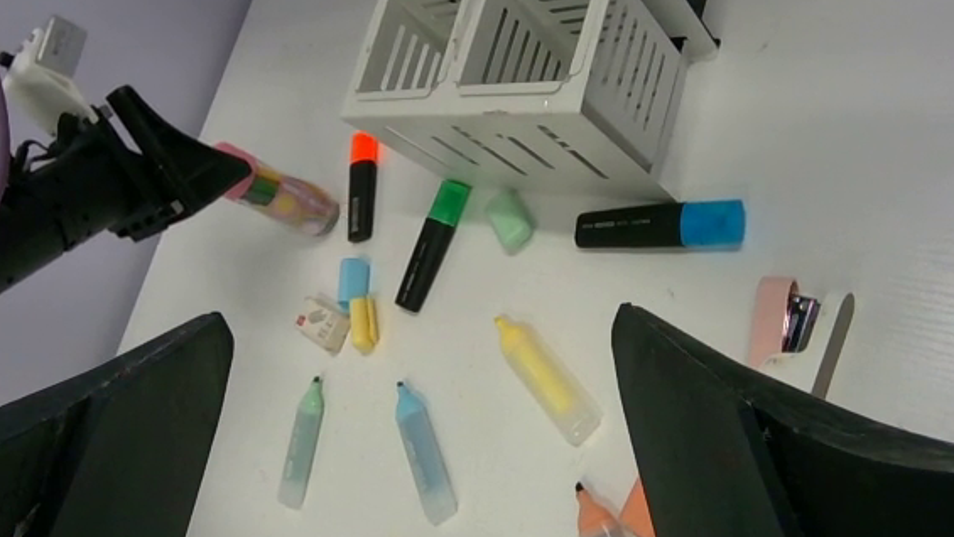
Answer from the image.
Query: gap between jaw tips and the yellow highlighter at <559, 392> in cm?
Result: about 28.1cm
Query: gap between jaw tips and the orange-tipped highlighter at <600, 531> in cm?
Result: about 27.4cm
Query: gap between jaw tips and the blue-capped black marker in cm?
Result: about 27.8cm
